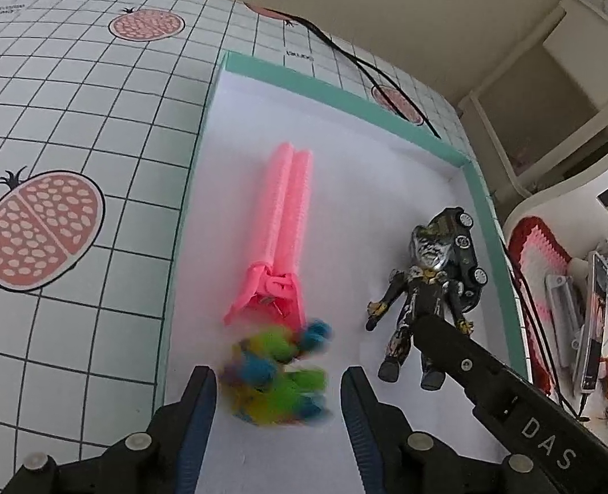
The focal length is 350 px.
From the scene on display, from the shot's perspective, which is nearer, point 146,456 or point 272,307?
point 146,456

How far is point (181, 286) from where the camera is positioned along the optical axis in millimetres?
150

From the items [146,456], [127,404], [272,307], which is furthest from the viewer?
[272,307]

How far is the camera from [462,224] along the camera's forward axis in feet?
0.735

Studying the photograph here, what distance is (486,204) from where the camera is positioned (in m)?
0.271

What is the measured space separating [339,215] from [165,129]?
0.390 feet

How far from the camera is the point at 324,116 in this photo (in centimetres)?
25.3

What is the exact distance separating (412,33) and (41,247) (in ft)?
1.705

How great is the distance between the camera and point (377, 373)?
0.575 ft

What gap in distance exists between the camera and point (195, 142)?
0.196 m

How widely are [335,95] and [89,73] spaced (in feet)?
0.577

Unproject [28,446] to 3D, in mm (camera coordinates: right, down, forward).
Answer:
(-108, 75, 88)

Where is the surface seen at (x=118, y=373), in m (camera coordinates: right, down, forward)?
(-0.075, 0.051, 0.122)

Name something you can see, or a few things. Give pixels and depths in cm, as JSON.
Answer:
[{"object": "black toy car", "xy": [463, 251], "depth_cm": 21.4}, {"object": "pink hair clip", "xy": [281, 231], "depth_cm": 16.0}]

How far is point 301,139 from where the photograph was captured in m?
0.233

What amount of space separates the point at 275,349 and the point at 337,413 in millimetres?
53

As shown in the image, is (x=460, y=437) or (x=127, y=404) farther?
(x=460, y=437)

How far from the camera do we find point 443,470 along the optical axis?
63mm
